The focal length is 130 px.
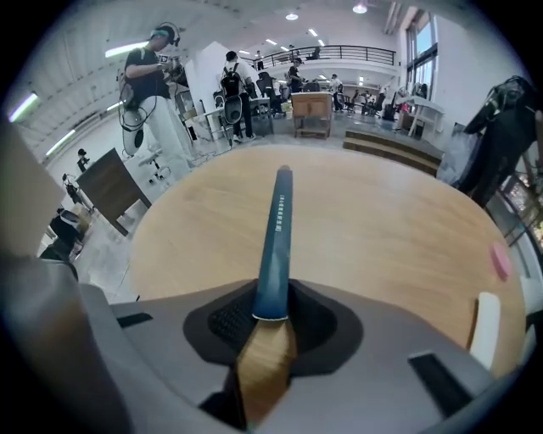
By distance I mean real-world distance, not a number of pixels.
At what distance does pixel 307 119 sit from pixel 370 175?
247.6 centimetres

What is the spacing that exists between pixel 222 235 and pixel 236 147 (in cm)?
244.2

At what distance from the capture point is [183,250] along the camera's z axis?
15.9cm

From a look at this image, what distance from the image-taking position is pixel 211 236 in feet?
0.562

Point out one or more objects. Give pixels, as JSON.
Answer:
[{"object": "blue box", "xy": [277, 228]}]

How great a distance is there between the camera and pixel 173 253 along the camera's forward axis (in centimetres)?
15.6

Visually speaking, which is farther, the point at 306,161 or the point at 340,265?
the point at 306,161

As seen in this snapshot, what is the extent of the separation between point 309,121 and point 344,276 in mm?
2667

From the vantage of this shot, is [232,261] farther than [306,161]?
No

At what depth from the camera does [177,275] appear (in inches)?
5.22

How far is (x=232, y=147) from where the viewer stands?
2129mm

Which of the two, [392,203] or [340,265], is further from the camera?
[392,203]

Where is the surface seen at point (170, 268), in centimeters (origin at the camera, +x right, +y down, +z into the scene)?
(-14.1, 6.9, 14.0)

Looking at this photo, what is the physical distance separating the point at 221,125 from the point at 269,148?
3.805 m

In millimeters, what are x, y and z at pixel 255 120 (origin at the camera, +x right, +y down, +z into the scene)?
(-419, -2183, 2463)

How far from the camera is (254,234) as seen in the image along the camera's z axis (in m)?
0.164

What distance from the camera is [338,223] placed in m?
0.158

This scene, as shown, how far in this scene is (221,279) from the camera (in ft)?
0.419
